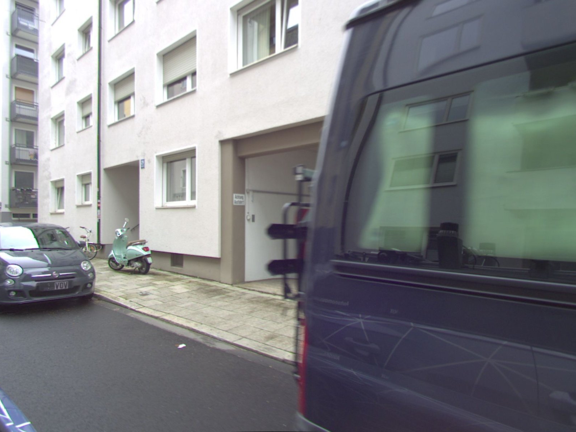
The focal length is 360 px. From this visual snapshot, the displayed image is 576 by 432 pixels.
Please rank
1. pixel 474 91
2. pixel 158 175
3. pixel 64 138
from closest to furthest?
pixel 474 91 → pixel 158 175 → pixel 64 138

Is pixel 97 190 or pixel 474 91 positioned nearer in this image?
pixel 474 91

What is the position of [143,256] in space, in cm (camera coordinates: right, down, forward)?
(-362, 99, 888)

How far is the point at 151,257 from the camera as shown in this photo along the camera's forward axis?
29.7ft

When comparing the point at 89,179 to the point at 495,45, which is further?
the point at 89,179

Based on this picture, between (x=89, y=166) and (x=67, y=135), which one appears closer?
(x=89, y=166)

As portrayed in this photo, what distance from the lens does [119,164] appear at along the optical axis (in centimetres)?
1143

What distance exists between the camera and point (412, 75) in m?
1.21

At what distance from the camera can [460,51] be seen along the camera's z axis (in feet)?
3.59

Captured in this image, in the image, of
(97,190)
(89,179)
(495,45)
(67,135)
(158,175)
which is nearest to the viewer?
(495,45)

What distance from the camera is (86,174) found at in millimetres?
13379

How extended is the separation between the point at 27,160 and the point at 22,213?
350cm

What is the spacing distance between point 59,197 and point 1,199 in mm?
10056

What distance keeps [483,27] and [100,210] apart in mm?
13398

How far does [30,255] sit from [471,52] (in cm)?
721

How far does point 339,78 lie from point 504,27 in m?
0.54

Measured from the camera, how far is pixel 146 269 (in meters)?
9.09

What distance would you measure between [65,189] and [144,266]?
34.4ft

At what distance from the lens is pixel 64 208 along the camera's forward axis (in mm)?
16679

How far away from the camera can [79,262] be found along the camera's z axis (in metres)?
6.46

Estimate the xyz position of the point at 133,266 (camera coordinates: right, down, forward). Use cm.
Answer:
(-395, 124, 904)

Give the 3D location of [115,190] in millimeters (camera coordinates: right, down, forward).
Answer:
(-6170, -876, 12627)

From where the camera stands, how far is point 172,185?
10.3 meters
